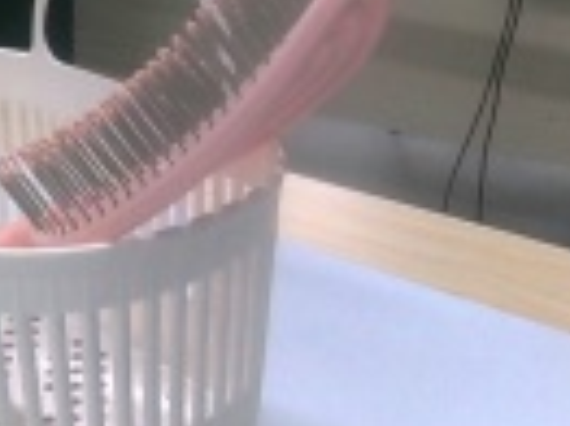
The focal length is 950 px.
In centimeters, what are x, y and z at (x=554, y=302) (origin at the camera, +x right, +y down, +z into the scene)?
(12.1, 4.0, 43.4)

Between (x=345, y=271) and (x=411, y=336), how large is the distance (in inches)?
2.01

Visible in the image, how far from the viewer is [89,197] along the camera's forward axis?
0.790ft

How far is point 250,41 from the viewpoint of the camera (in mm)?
213

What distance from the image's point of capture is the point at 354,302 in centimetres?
38.6

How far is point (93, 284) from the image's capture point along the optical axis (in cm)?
22.6

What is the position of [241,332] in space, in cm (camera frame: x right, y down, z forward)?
(-1.3, 3.4, 27.1)

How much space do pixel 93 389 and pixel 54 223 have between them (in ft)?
0.145

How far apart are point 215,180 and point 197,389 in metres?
0.067

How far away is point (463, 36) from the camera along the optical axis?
1.483m

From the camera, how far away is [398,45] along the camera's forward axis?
154.6 centimetres

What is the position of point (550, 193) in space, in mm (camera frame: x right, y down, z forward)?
(437, -34, 1589)

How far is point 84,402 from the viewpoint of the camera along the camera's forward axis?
244 mm

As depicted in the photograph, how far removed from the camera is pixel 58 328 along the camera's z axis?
0.229 meters

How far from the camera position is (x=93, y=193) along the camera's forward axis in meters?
0.240
